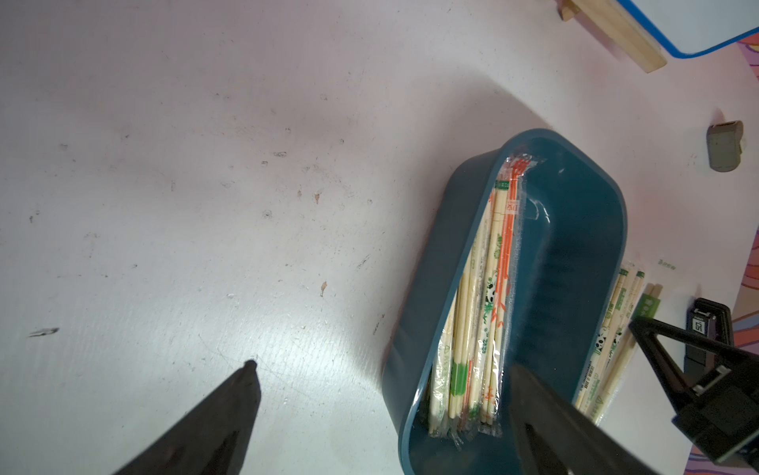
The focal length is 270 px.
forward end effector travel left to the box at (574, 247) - 0.163 meters.
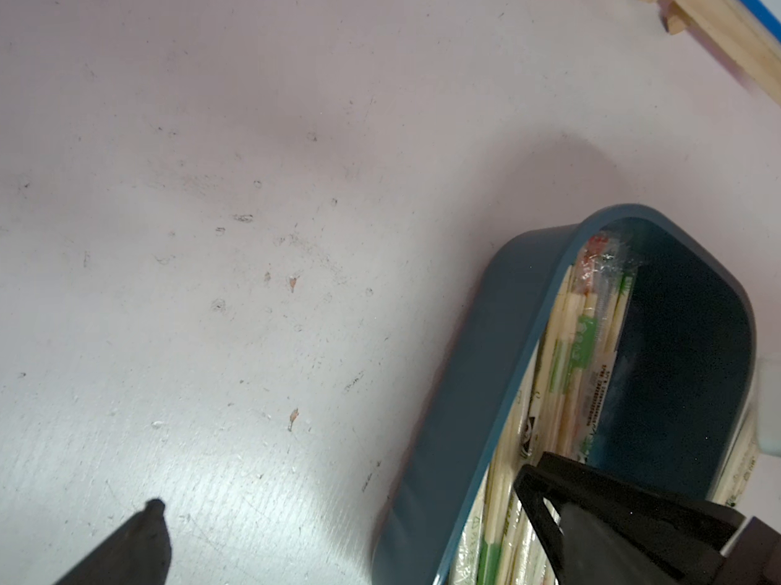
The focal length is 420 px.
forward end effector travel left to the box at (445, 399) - 0.108 meters.
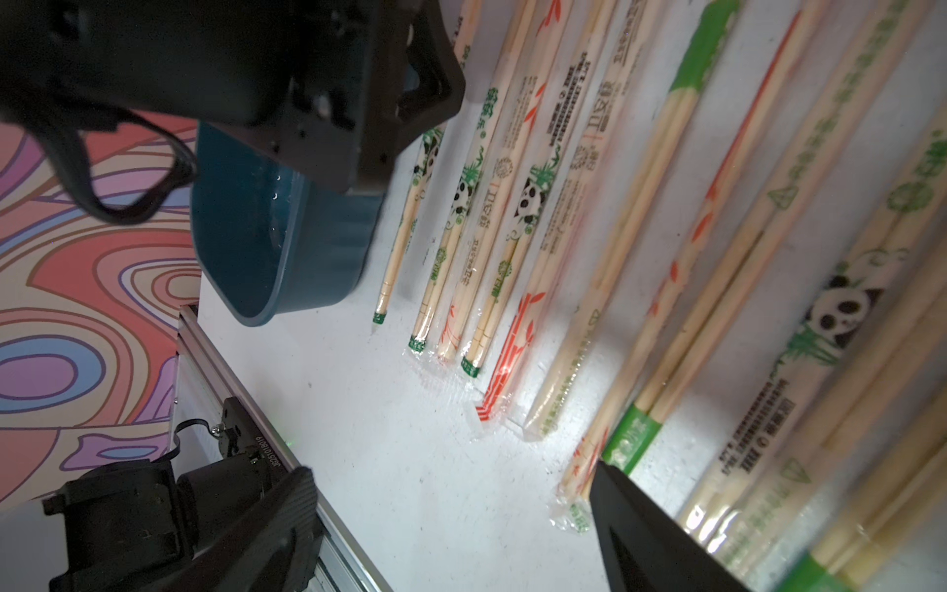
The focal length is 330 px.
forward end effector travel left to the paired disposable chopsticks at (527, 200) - 0.102 meters.
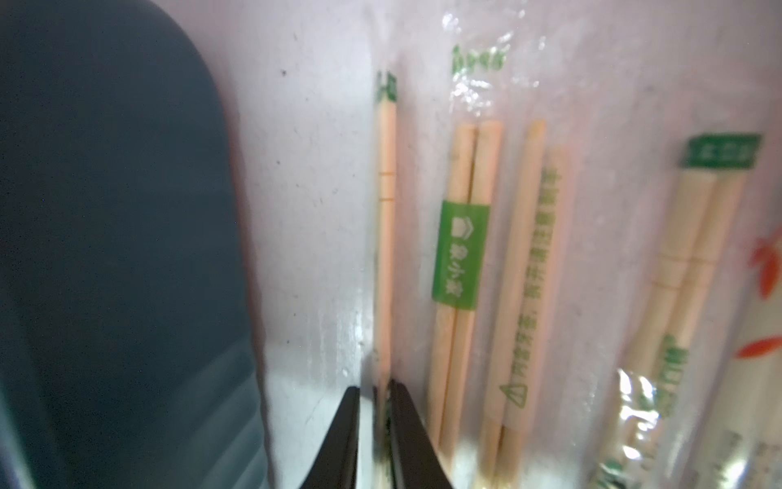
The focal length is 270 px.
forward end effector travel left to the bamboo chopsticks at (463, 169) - 0.009 meters.
